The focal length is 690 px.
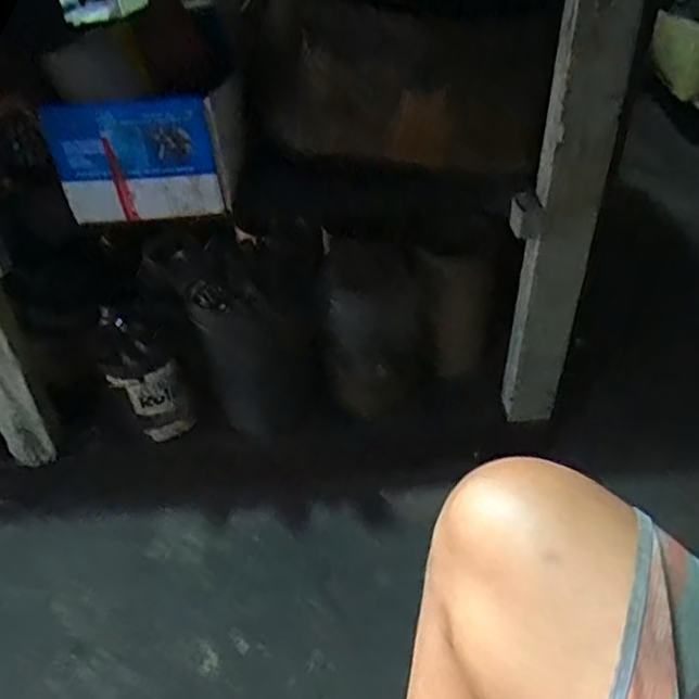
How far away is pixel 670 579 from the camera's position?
39.6 cm

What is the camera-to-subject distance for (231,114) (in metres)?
0.915

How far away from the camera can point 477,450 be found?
104.5 cm

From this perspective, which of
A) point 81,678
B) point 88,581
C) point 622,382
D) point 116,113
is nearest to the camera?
point 116,113

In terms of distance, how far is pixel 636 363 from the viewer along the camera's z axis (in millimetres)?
1077

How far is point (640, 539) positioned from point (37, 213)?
2.569 feet

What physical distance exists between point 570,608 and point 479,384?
0.673 m

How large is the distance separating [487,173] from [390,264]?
0.207 m

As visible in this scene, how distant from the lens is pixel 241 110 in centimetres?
91.0

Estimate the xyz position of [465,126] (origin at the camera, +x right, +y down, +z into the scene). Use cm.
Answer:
(13.5, -26.1, 80.8)

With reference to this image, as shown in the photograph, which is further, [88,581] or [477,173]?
[88,581]

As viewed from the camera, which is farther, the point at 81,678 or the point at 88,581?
the point at 88,581

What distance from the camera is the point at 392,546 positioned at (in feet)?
3.288

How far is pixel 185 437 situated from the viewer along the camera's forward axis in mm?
1028

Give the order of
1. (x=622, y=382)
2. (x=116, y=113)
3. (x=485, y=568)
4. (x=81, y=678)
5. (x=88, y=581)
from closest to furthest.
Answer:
(x=485, y=568), (x=116, y=113), (x=81, y=678), (x=88, y=581), (x=622, y=382)

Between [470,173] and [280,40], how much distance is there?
11.02 inches

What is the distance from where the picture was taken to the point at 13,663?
2.892 feet

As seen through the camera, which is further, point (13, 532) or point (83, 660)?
point (13, 532)

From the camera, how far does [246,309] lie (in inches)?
36.73

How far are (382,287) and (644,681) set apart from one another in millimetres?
739

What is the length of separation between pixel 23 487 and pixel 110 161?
0.539 m

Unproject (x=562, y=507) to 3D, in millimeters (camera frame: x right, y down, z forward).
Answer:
(131, 97, 423)

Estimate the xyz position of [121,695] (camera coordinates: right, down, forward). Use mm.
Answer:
(-281, 425, 849)
